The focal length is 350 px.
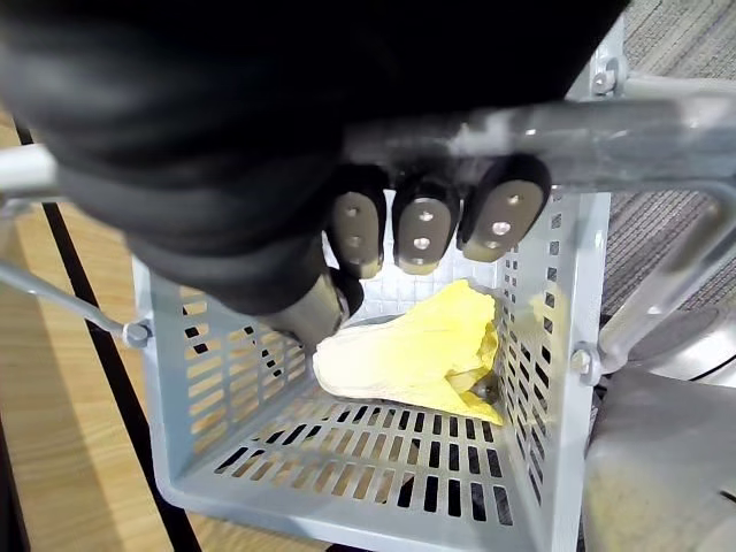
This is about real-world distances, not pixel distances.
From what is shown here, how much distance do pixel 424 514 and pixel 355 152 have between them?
0.784ft

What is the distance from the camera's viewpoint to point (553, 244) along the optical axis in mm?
186

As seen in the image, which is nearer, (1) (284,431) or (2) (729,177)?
(2) (729,177)

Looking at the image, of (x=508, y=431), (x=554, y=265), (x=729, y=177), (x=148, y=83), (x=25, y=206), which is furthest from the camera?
(x=508, y=431)

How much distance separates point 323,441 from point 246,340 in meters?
0.115

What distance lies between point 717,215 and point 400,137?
7.9cm

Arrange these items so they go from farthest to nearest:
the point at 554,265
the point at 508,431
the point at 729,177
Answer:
the point at 508,431 > the point at 554,265 > the point at 729,177

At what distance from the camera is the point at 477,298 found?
0.339 m

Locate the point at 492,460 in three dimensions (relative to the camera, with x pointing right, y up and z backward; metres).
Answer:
(0.104, -0.133, -0.270)

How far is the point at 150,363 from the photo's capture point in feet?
0.807

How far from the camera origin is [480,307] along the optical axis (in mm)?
336

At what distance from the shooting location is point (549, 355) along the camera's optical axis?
199 millimetres

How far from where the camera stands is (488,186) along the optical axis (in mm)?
72

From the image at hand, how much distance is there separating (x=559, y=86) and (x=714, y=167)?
3.6cm

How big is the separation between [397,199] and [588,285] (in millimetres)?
135

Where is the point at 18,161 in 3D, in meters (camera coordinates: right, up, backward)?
(-0.094, 0.035, -0.094)

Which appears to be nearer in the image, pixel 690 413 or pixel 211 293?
pixel 211 293

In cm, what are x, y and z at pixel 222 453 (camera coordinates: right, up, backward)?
(-11.4, -13.7, -29.0)

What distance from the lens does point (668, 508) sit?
0.117 m

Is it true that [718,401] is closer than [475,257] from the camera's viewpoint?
No

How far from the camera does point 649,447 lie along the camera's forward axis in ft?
0.460

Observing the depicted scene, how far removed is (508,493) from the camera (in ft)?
0.782

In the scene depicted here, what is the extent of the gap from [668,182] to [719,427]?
0.132m
